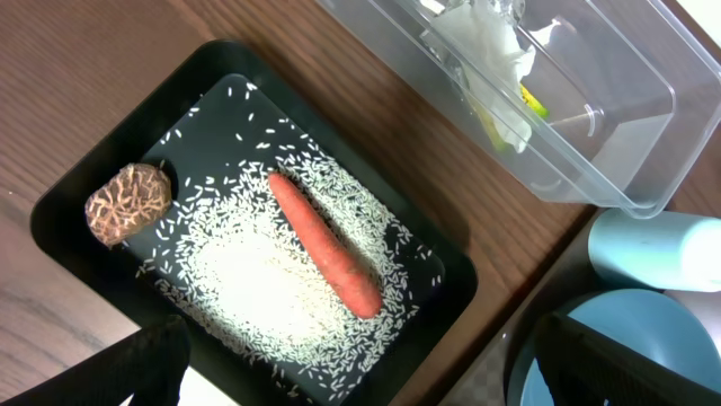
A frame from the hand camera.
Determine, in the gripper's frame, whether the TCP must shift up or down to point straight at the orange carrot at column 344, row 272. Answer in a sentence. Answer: Move the gripper down.
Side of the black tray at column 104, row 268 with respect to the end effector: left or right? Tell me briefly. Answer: Left for the black tray.
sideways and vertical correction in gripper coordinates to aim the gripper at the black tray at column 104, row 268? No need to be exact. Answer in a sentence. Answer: Move 19 cm left and 9 cm down.
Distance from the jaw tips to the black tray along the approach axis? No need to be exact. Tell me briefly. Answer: 14 cm ahead.
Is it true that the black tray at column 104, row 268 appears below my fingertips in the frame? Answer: No.
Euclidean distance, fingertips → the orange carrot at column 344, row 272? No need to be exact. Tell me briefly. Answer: 18 cm away.
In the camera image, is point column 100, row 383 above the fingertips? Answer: No.
